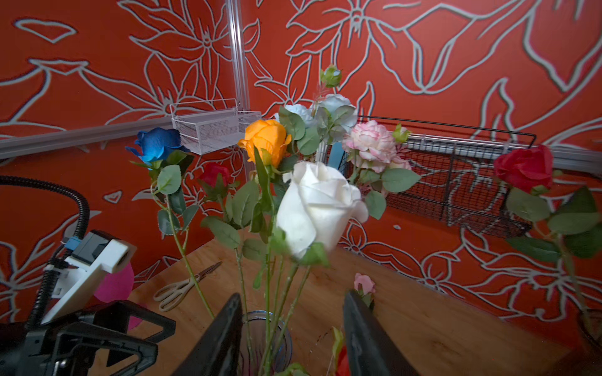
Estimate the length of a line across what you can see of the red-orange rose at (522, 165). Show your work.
Real span ≈ 5.6 cm
Opposite edges: (520, 149), (528, 193)
Span in the image = √((528 − 520)² + (193 − 149)²) = 45 px
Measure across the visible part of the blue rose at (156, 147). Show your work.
Real span ≈ 3.8 cm
Opposite edges: (152, 129), (160, 159)
Span in the image = √((160 − 152)² + (159 − 129)²) = 31 px
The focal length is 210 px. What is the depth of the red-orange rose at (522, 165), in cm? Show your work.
Depth = focal length × real span / span in the image = 210 × 5.6 / 45 = 26.1 cm
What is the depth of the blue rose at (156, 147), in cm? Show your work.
Depth = focal length × real span / span in the image = 210 × 3.8 / 31 = 25.7 cm
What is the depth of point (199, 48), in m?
0.688
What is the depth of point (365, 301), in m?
0.542
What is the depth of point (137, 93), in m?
0.582
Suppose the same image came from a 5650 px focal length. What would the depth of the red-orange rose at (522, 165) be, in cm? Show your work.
Depth = focal length × real span / span in the image = 5650 × 5.6 / 45 = 703.1 cm
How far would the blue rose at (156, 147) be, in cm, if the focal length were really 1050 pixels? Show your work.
Depth = focal length × real span / span in the image = 1050 × 3.8 / 31 = 128.7 cm
